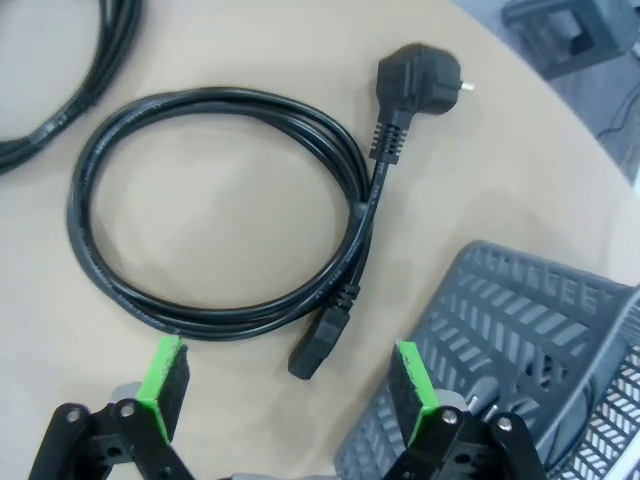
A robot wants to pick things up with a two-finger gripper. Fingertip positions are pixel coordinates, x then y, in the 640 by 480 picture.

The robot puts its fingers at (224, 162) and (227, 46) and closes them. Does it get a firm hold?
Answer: Yes

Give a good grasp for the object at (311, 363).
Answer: [[309, 225], [392, 264]]

